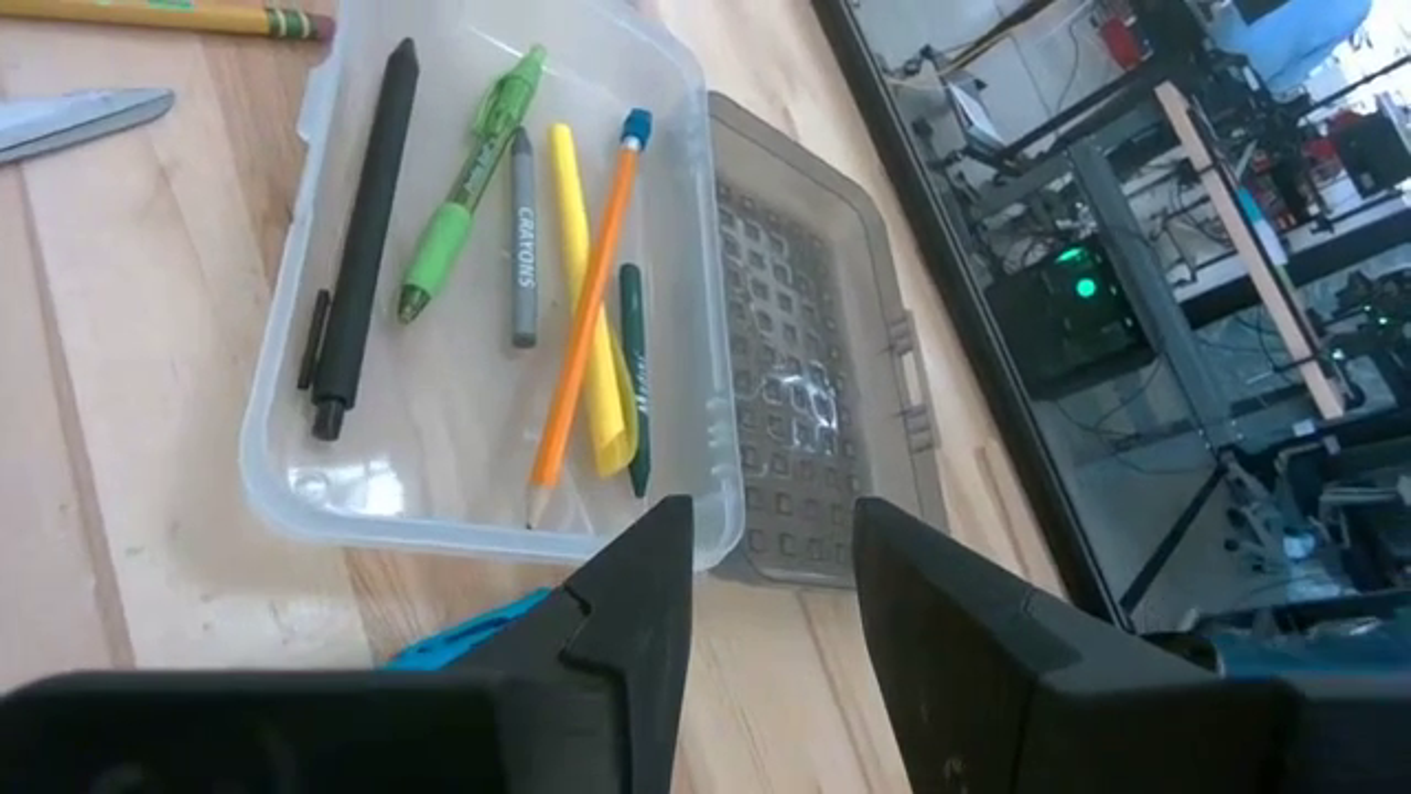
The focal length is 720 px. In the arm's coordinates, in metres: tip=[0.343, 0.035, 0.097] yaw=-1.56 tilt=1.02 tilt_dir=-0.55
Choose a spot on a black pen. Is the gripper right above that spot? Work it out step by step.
Black pen: at (349, 312)
Going straight down, the gripper lands at: (450, 616)
Gap right in the picture: about -0.044 m
Gap up in the picture: about 0.072 m
Picture right, in the arm's axes = (cos(yaw), sin(yaw)) = (cos(-1.56), sin(-1.56)) = (0.011, -1.000)
Picture up, in the arm's axes = (-sin(yaw), cos(yaw)) = (1.000, 0.011)
Move = gap right * picture right + gap up * picture up = -0.044 * (0.011, -1.000) + 0.072 * (1.000, 0.011) = (0.072, 0.045) m
Goal = tip + move = (0.343, 0.035) + (0.072, 0.045) = (0.415, 0.080) m
Distance to move = sqrt(0.072^2 + 0.045^2) = 0.085 m
Lined up (within 0.02 m)? 0.085 >= 0.02, so no
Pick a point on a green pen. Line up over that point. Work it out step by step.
Green pen: at (501, 111)
Going straight down, the gripper lands at: (450, 616)
Gap right in the picture: about -0.012 m (as if seen from straight overhead; perspective puts the point's pixel right of the landing spot)
Gap up in the picture: about 0.171 m
Picture right, in the arm's axes = (cos(yaw), sin(yaw)) = (cos(-1.56), sin(-1.56)) = (0.011, -1.000)
Picture up, in the arm's axes = (-sin(yaw), cos(yaw)) = (1.000, 0.011)
Move = gap right * picture right + gap up * picture up = -0.012 * (0.011, -1.000) + 0.171 * (1.000, 0.011) = (0.171, 0.014) m
Goal = tip + move = (0.343, 0.035) + (0.171, 0.014) = (0.514, 0.049) m
Distance to move = sqrt(0.171^2 + 0.014^2) = 0.172 m
Lined up to begin with (within 0.02 m)? 0.172 >= 0.02, so no
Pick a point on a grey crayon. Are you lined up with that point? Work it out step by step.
Grey crayon: at (521, 151)
Going straight down, the gripper lands at: (450, 616)
Gap right in the picture: about -0.003 m
Gap up in the picture: about 0.159 m
Picture right, in the arm's axes = (cos(yaw), sin(yaw)) = (cos(-1.56), sin(-1.56)) = (0.011, -1.000)
Picture up, in the arm's axes = (-sin(yaw), cos(yaw)) = (1.000, 0.011)
Move = gap right * picture right + gap up * picture up = -0.003 * (0.011, -1.000) + 0.159 * (1.000, 0.011) = (0.159, 0.005) m
Goal = tip + move = (0.343, 0.035) + (0.159, 0.005) = (0.502, 0.040) m
Distance to move = sqrt(0.159^2 + 0.005^2) = 0.159 m
Lined up (within 0.02 m)? 0.159 >= 0.02, so no
